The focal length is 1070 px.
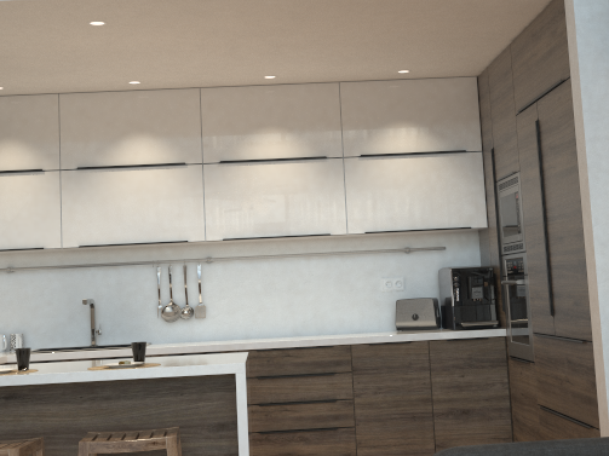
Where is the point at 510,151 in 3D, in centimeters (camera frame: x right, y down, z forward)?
(113, -42, 589)

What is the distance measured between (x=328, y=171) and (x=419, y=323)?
42.9 inches

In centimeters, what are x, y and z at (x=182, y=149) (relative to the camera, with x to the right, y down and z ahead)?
(-75, -48, 654)

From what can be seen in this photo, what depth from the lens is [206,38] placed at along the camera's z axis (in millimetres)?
5300

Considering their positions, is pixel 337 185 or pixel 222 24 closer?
pixel 222 24

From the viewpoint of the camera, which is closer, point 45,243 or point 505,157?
point 505,157

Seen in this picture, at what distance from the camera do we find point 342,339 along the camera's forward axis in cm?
623

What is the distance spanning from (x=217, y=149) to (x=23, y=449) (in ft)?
9.17

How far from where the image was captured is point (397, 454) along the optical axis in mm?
6214

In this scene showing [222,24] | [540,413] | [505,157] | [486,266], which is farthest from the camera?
[486,266]

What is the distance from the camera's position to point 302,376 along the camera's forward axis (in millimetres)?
6205

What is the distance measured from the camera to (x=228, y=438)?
182 inches

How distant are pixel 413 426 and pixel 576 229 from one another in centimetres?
196

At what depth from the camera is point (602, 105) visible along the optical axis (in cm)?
452

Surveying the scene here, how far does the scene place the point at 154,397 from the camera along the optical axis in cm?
461

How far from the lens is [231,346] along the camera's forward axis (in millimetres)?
6200

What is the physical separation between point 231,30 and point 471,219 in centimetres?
216

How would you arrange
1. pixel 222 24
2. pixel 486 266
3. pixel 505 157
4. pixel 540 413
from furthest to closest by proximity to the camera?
pixel 486 266 → pixel 505 157 → pixel 540 413 → pixel 222 24

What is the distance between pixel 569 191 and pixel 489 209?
1.72 meters

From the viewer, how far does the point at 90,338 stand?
22.2 ft

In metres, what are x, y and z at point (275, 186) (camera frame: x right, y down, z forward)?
(-0.18, -0.25, 6.55)

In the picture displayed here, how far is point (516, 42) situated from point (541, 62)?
0.51m

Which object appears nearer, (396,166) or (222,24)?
(222,24)
